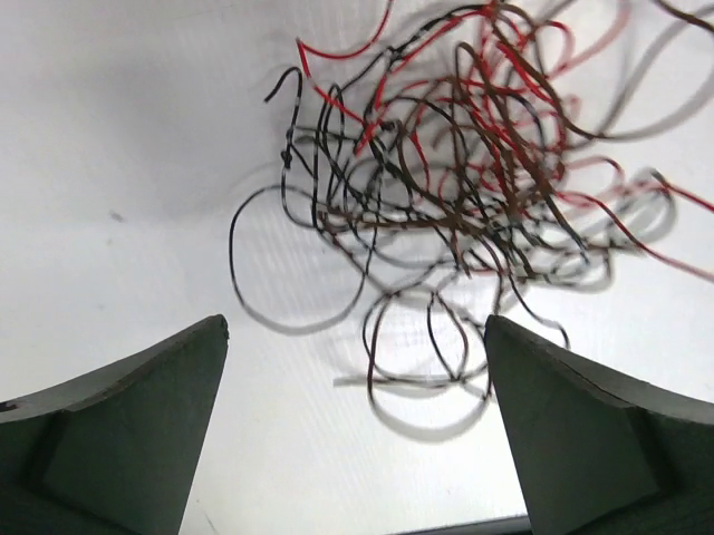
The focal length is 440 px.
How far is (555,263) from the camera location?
0.206m

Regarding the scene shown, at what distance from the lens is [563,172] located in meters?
0.182

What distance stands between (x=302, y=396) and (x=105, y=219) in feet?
0.440

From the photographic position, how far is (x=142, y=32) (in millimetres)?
154

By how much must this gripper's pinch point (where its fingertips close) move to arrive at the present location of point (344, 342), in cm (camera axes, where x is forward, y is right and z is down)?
(7.8, -0.5, 1.7)

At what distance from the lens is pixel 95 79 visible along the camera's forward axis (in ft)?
0.529

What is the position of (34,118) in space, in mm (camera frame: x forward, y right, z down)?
(168, -124, -61)

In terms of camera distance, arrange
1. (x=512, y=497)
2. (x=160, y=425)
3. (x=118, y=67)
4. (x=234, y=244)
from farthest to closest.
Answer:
(x=512, y=497)
(x=234, y=244)
(x=118, y=67)
(x=160, y=425)

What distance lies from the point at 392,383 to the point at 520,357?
0.132 metres

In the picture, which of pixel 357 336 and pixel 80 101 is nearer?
pixel 80 101

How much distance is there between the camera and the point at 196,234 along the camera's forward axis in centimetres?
19.5

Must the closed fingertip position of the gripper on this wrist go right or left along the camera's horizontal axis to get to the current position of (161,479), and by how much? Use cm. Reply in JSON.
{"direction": "left", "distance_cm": 4.4}

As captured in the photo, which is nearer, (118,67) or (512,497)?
(118,67)

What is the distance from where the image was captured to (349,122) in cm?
17.0

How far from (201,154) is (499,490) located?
281mm

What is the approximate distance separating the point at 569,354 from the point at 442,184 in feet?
0.321

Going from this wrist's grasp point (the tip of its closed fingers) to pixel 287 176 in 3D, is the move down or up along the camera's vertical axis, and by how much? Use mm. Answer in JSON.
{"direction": "up", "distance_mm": 58}

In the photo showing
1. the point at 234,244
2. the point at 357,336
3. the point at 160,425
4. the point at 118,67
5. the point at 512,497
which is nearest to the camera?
the point at 160,425

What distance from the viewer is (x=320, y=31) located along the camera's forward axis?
0.155 m

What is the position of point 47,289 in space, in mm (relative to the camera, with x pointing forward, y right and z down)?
(208, -147, 6)

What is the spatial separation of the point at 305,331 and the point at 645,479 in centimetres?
17.2

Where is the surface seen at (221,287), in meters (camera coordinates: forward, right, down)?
(0.209, -0.064, 0.005)

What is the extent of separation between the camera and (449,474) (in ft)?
0.939

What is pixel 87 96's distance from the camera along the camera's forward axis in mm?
164

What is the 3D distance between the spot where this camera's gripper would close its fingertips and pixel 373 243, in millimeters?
59

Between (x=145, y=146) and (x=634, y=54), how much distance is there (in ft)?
0.623

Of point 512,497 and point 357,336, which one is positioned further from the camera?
point 512,497
